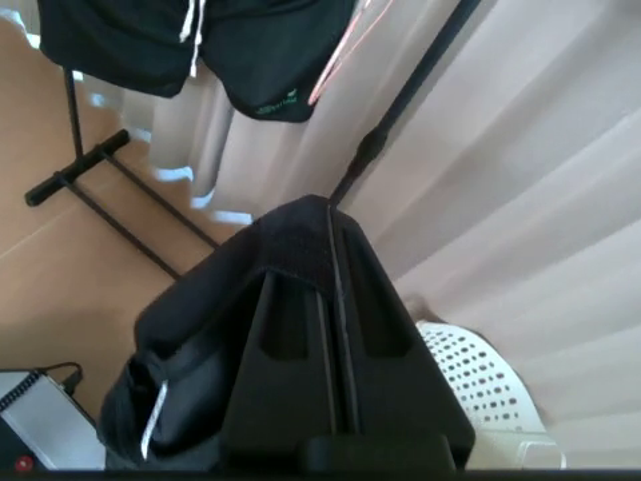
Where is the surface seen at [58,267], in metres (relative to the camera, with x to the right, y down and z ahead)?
(-0.771, 0.080, 1.227)

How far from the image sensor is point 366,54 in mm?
833

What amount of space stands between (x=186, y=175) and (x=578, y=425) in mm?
1377

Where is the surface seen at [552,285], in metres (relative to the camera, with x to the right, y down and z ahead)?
(0.474, 0.092, 0.935)

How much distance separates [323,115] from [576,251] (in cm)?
56.1

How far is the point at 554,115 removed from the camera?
73.4 centimetres

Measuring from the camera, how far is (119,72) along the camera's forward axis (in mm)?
776

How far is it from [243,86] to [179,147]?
2.162ft

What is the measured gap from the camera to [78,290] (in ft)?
4.001

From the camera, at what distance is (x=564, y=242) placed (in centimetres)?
85.9

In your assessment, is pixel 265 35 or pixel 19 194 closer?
pixel 265 35

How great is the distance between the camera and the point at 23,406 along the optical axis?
0.835 m

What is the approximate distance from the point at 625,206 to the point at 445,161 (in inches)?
12.98

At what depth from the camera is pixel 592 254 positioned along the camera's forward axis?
32.81 inches

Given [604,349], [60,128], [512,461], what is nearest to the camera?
[604,349]

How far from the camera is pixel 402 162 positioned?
37.27 inches

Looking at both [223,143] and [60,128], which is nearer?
[223,143]

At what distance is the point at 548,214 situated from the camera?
2.787ft

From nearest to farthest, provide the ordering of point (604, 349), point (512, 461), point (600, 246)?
point (600, 246) < point (604, 349) < point (512, 461)

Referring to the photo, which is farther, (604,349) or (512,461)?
(512,461)

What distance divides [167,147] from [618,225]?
1208 millimetres

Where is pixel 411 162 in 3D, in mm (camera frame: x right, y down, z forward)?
(195, -168, 957)

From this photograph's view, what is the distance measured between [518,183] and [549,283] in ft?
0.826
